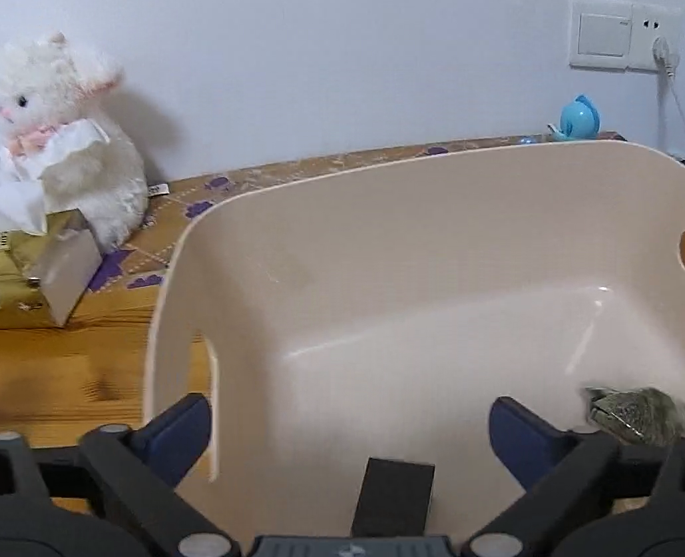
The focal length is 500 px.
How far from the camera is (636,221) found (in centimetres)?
29.7

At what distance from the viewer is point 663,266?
0.934 feet

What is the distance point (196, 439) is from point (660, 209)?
0.30 m

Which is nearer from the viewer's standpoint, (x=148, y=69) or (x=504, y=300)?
(x=504, y=300)

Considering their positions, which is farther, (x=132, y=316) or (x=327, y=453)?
(x=132, y=316)

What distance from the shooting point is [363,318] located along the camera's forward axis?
333 mm

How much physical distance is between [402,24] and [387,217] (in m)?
0.31

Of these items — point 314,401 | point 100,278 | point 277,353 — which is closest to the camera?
point 314,401

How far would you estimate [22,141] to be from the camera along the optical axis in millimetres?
399

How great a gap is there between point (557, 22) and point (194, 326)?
524mm

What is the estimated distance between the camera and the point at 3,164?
16.10 inches

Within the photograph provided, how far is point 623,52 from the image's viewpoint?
50.7cm

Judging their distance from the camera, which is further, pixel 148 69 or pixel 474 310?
pixel 148 69

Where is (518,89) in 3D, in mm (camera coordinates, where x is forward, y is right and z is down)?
(542, 210, -227)

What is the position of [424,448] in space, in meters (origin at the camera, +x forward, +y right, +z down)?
(0.266, 0.046, 0.095)

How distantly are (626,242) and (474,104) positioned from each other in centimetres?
30.5

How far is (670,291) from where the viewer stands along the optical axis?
0.916 ft

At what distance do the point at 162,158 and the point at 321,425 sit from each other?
408mm

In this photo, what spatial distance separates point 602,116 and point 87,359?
647 mm

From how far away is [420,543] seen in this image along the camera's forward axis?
6.1 centimetres

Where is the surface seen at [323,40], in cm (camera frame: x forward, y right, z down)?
(49.2, -2.2, -25.5)

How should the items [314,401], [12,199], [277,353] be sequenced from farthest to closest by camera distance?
1. [12,199]
2. [277,353]
3. [314,401]

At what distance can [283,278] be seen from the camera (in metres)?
0.30
